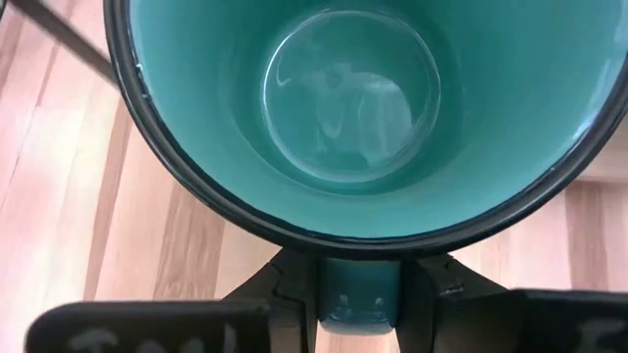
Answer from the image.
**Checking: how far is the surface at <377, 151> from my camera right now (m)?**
about 0.138 m

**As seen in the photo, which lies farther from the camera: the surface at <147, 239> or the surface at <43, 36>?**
the surface at <43, 36>

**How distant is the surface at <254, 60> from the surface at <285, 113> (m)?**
about 0.025 m

